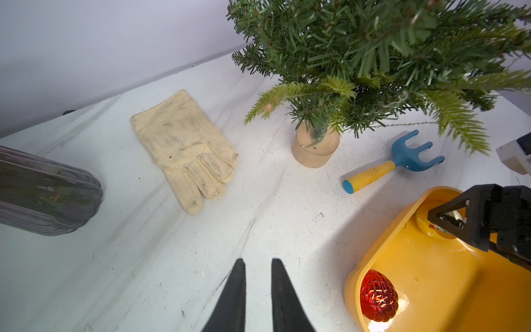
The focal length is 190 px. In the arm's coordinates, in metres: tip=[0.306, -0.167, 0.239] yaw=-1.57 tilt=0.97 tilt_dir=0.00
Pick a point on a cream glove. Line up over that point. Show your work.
Cream glove: at (194, 155)
Spot straight below the gripper: (262, 271)
Error right in the image ≈ -0.131 m
Error up in the image ≈ 0.187 m
Image right, in the arm's axes = (cos(yaw), sin(yaw)) = (cos(-1.57), sin(-1.57)) = (0.001, -1.000)
Image up, in the arm's axes = (-sin(yaw), cos(yaw)) = (1.000, 0.001)
Move = error right × image right + error up × image up = -0.131 × (0.001, -1.000) + 0.187 × (1.000, 0.001) = (0.187, 0.131) m
Goal = tip + move = (0.306, -0.167) + (0.187, 0.131) = (0.493, -0.036) m
Length of the move = √(0.187² + 0.131²) = 0.228 m
Lined up before the move (within 0.02 m)? 0.228 ≥ 0.02, so no
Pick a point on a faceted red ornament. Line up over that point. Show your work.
Faceted red ornament: at (379, 296)
Spot straight below the gripper: (262, 271)
Error right in the image ≈ 0.152 m
Error up in the image ≈ -0.028 m
Image right, in the arm's axes = (cos(yaw), sin(yaw)) = (cos(-1.57), sin(-1.57)) = (0.001, -1.000)
Image up, in the arm's axes = (-sin(yaw), cos(yaw)) = (1.000, 0.001)
Move = error right × image right + error up × image up = 0.152 × (0.001, -1.000) + (-0.028) × (1.000, 0.001) = (-0.028, -0.152) m
Goal = tip + move = (0.306, -0.167) + (-0.028, -0.152) = (0.278, -0.319) m
Length of the move = √((-0.028)² + (-0.152)²) = 0.155 m
Lined up before the move (within 0.02 m)? 0.155 ≥ 0.02, so no
